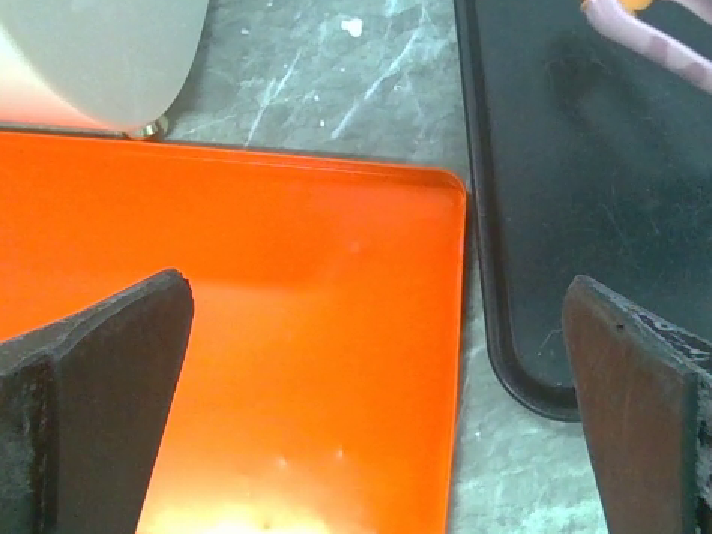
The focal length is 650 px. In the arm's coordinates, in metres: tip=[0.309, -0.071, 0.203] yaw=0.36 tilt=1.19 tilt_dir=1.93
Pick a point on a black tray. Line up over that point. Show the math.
Black tray: at (625, 194)
Spot straight below the gripper: (386, 352)
Gap right in the image ≈ 0.127 m
Gap up in the image ≈ 0.086 m
Image right, in the arm's axes = (cos(yaw), sin(yaw)) = (cos(0.36), sin(0.36)) = (0.936, 0.352)
Image up, in the arm's axes = (-sin(yaw), cos(yaw)) = (-0.352, 0.936)
Move = gap right × image right + gap up × image up = 0.127 × (0.936, 0.352) + 0.086 × (-0.352, 0.936) = (0.089, 0.125) m
New position = tip + move = (0.309, -0.071) + (0.089, 0.125) = (0.398, 0.054) m
Distance to move = √(0.089² + 0.125²) = 0.153 m
Lined up before moving (within 0.02 m)? 0.153 ≥ 0.02, so no
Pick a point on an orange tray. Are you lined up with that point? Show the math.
Orange tray: at (20, 221)
Spot straight below the gripper: (386, 352)
Gap right in the image ≈ -0.201 m
Gap up in the image ≈ 0.067 m
Image right, in the arm's axes = (cos(yaw), sin(yaw)) = (cos(0.36), sin(0.36)) = (0.936, 0.352)
Image up, in the arm's axes = (-sin(yaw), cos(yaw)) = (-0.352, 0.936)
Move = gap right × image right + gap up × image up = -0.201 × (0.936, 0.352) + 0.067 × (-0.352, 0.936) = (-0.212, -0.008) m
New position = tip + move = (0.309, -0.071) + (-0.212, -0.008) = (0.097, -0.079) m
Distance to move = √((-0.212)² + (-0.008)²) = 0.212 m
Lined up (within 0.02 m)? 0.212 ≥ 0.02, so no
